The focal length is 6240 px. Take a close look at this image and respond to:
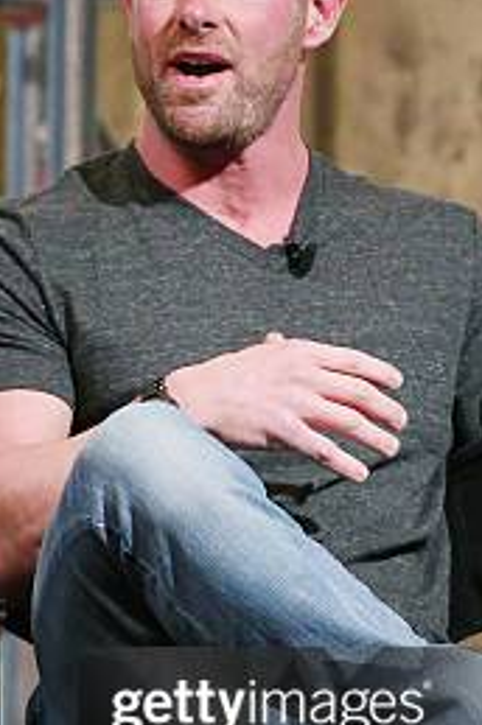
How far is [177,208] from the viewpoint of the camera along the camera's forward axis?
18.6 ft

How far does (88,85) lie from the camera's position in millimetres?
8223

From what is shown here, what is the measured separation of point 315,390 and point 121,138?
3.99 meters

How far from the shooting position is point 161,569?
15.7 ft

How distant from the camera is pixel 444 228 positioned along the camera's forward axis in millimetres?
5820

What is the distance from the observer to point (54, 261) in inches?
218

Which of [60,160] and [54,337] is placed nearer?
[54,337]

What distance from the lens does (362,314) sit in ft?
18.3

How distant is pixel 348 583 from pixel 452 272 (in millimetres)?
1019

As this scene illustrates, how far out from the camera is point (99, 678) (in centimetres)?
482

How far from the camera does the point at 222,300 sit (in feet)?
18.1

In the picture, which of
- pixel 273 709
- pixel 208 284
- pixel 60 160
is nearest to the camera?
pixel 273 709

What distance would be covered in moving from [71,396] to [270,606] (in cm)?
77

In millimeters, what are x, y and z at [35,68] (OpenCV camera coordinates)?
(-285, -406, 8622)

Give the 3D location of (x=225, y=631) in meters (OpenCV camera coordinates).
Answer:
(-0.01, 0.20, 4.75)

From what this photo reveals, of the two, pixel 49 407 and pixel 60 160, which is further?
pixel 60 160

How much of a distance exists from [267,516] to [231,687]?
13 centimetres

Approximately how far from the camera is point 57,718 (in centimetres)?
500

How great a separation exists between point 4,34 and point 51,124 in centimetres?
104

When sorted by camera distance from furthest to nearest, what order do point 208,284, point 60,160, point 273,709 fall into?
point 60,160 > point 208,284 > point 273,709

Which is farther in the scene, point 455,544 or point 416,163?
point 416,163

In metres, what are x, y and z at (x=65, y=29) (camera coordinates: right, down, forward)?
(-0.23, -0.44, 8.22)

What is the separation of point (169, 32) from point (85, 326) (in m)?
0.31
